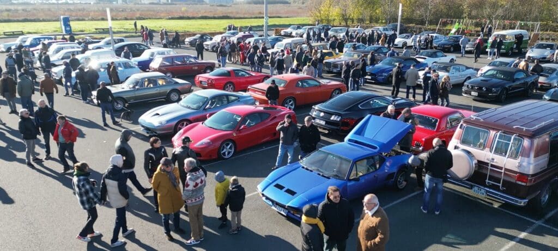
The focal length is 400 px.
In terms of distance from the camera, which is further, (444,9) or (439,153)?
(444,9)

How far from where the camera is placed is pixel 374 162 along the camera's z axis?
842 cm

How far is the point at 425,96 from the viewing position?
684 inches

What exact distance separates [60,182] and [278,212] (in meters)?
5.38

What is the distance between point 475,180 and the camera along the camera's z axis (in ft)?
26.8

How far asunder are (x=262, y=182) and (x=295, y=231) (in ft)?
4.38

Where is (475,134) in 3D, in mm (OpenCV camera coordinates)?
(4100, 181, 8273)

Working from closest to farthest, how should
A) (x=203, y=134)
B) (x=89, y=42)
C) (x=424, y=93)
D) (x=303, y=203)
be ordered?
(x=303, y=203) → (x=203, y=134) → (x=424, y=93) → (x=89, y=42)

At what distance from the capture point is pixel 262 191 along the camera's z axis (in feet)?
25.7

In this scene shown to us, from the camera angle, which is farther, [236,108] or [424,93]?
[424,93]

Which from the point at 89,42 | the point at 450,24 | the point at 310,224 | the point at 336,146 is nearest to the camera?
the point at 310,224

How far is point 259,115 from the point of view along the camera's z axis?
1148 centimetres

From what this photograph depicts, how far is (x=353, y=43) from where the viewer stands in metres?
28.9

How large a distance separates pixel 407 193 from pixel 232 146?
4.68 meters

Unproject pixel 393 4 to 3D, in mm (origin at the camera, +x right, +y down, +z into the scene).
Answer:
(14492, -15353, 50219)

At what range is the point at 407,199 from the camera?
28.6 ft

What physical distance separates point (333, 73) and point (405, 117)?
1380 cm

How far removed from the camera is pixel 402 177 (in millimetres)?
9039

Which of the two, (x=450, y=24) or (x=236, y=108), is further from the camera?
(x=450, y=24)

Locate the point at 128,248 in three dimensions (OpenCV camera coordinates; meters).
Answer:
(-2.58, 2.11, 6.82)

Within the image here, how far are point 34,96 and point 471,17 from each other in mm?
46374

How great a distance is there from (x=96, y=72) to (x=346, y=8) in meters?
41.9

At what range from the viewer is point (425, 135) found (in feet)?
34.4
